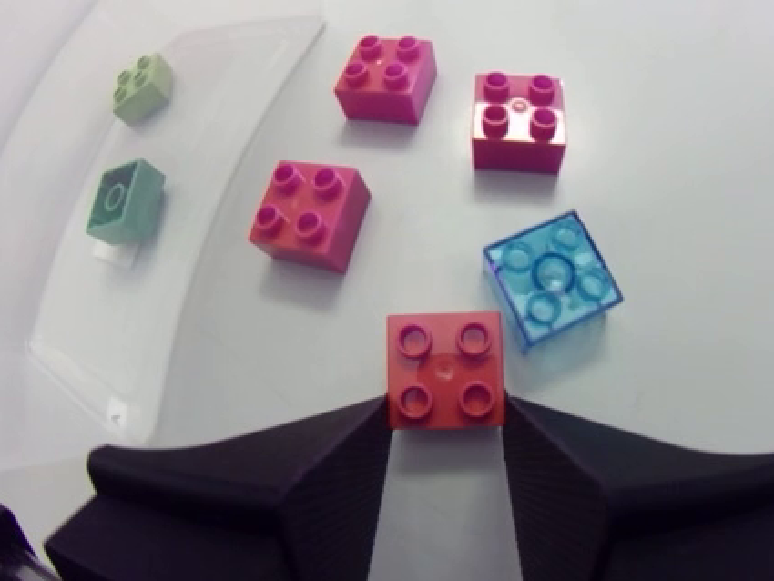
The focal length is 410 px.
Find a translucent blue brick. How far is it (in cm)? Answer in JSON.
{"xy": [558, 275], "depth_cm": 11.5}
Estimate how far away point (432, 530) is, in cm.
11.7
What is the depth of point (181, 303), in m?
0.145
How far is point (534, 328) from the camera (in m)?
0.112
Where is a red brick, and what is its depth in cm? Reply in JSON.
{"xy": [447, 370], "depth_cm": 10.6}
